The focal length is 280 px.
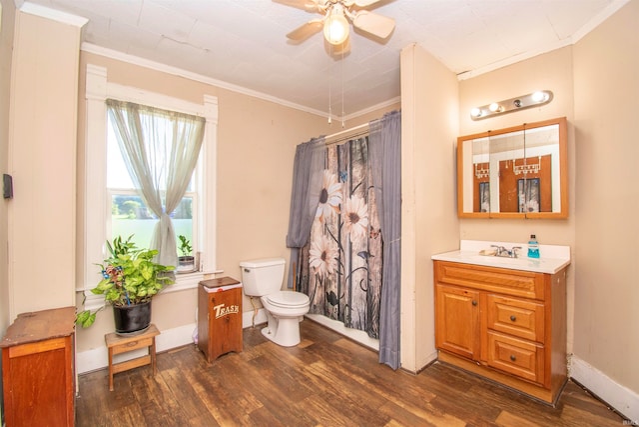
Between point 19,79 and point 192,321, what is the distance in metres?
2.11

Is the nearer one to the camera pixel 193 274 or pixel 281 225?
pixel 193 274

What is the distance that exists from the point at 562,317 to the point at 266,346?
2.33 metres

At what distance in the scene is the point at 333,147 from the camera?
2832mm

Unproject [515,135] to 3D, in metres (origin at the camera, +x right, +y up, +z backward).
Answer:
(1.60, 0.64, -2.28)

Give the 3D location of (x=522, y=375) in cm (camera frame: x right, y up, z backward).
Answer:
(131, -105, -180)

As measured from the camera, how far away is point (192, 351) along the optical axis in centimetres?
243

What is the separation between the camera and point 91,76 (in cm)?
212

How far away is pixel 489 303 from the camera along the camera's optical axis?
6.45 ft

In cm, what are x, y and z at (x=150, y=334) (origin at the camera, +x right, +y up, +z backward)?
(-125, -89, -206)

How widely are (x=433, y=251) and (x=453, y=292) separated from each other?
34 cm

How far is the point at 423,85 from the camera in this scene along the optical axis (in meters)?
2.20

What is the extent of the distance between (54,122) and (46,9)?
2.32 feet

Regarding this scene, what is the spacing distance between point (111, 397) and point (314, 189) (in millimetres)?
2281

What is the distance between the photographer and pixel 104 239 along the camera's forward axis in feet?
7.16

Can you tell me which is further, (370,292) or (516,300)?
(370,292)

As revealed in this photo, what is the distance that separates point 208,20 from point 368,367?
2.77 m

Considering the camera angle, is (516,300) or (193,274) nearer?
(516,300)

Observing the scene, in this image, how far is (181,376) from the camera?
206cm

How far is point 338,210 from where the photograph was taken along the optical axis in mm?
2760

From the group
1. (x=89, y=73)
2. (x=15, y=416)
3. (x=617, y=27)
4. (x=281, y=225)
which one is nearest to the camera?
(x=15, y=416)

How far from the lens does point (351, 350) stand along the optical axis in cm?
245

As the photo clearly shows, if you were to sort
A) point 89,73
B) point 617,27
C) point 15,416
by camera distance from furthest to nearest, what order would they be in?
point 89,73
point 617,27
point 15,416
